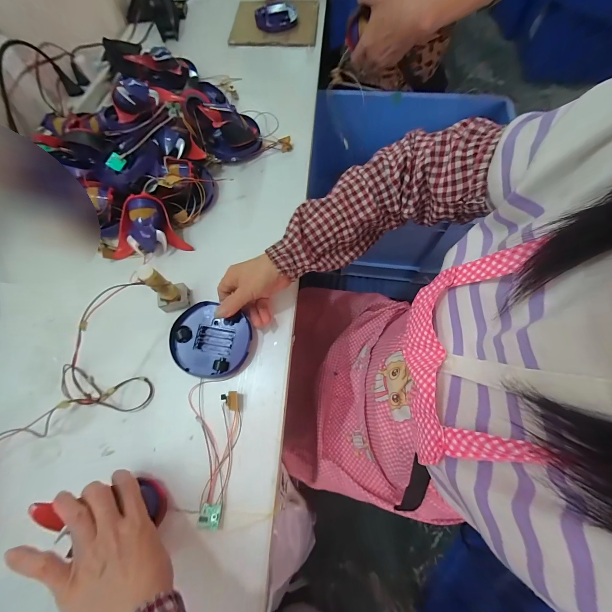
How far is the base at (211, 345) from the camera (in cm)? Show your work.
Opposite edges: (169, 339), (252, 339)
True span ≈ 11.8 cm
Span in the image = 252 − 169 = 83 px
Focal length ≈ 280 px
Depth = focal length × true span / span in the image = 280 × 11.8 / 83 = 39.8 cm
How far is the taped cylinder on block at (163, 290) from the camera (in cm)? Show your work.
Opposite edges: (137, 276), (190, 303)
True span ≈ 8.6 cm
Span in the image = √((190 − 137)² + (303 − 276)²) = 59 px
Depth = focal length × true span / span in the image = 280 × 8.6 / 59 = 40.8 cm
